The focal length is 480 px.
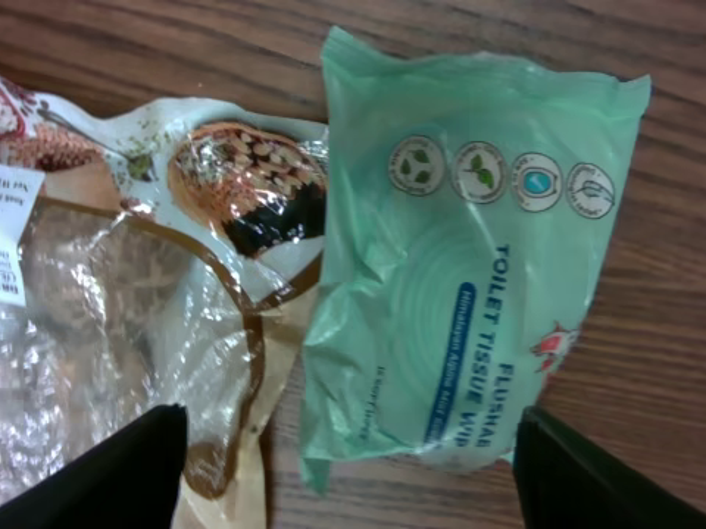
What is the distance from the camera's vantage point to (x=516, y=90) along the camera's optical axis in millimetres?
114

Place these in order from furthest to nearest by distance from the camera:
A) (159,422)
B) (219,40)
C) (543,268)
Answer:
(219,40)
(543,268)
(159,422)

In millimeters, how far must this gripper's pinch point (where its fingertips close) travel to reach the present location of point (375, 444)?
40

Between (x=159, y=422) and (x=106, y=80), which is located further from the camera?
(x=106, y=80)

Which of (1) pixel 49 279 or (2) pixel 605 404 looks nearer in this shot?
(1) pixel 49 279

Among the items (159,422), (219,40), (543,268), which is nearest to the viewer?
(159,422)

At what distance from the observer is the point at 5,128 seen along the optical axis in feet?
0.417

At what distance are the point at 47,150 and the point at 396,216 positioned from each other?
95 mm

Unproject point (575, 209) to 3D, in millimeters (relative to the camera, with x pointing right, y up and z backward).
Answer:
(54, 13, -115)

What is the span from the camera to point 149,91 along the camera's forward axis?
142mm

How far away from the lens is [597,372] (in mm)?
158

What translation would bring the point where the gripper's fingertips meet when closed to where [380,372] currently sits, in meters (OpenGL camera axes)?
(0.008, 0.006, -0.030)

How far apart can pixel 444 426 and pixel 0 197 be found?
134mm

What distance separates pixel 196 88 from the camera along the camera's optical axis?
0.141m

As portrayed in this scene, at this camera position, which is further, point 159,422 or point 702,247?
point 702,247

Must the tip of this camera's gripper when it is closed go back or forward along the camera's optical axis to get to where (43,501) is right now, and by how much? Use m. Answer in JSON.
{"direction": "back", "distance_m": 0.036}

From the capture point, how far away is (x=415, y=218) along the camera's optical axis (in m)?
0.114

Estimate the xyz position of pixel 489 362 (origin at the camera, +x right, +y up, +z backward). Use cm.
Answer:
(3.4, -2.4, -11.9)

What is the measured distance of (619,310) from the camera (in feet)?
0.496

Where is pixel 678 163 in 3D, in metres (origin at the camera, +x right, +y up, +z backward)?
(0.094, 0.029, -0.137)

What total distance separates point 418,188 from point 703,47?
0.298ft

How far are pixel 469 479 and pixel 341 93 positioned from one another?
0.463 feet

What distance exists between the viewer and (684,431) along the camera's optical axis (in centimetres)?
16.2

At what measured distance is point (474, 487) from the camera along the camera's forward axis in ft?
0.572

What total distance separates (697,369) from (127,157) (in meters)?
0.186

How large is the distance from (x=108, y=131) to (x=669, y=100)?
6.07 inches

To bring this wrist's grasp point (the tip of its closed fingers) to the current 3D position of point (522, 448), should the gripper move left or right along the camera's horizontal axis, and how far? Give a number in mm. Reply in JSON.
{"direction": "right", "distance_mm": 34}
